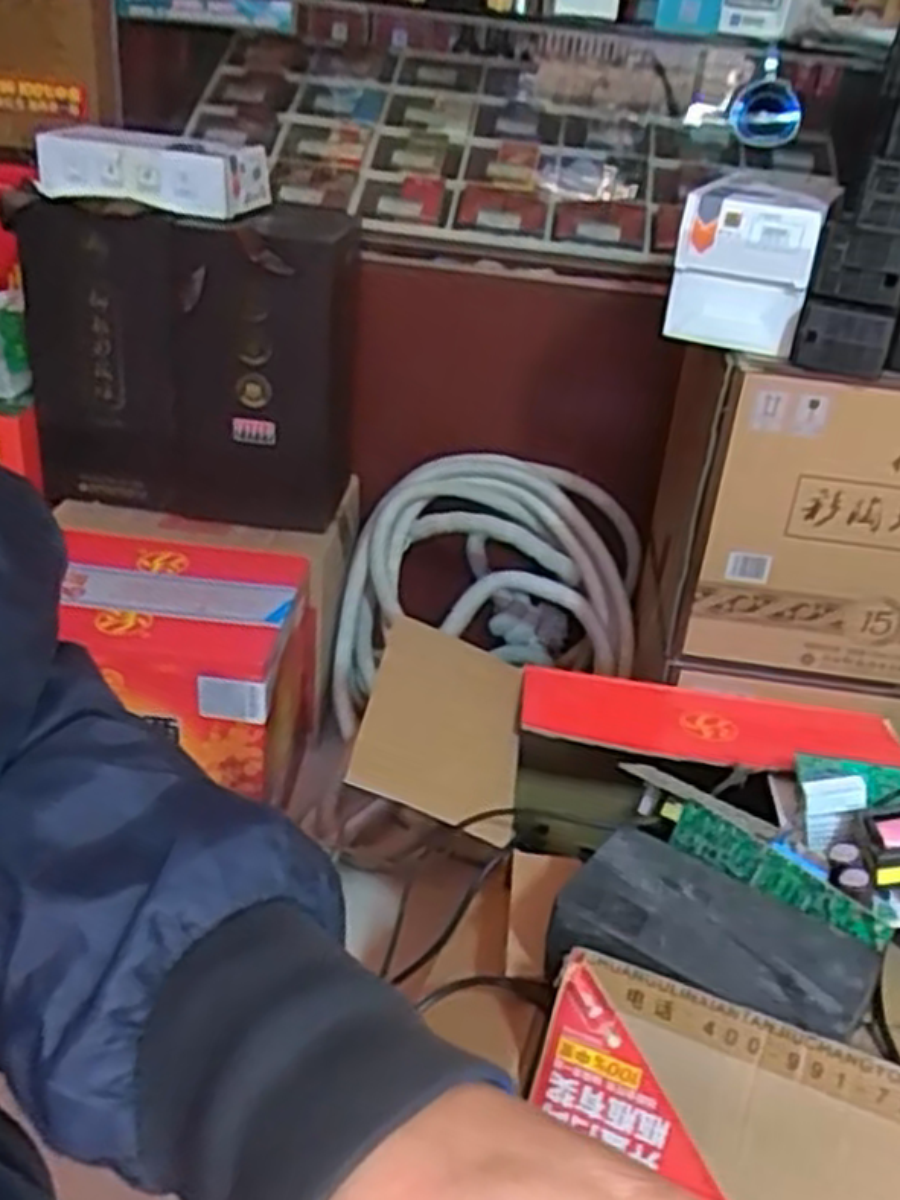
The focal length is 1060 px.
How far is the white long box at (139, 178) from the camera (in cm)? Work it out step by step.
Opposite edges: (36, 159), (271, 187)
True size ≈ 27.3 cm
Apparent size = √((271 - 36)² + (187 - 159)²) = 237 px
Depth = focal length × true size / apparent size = 1060 × 27.3 / 237 = 122.1 cm
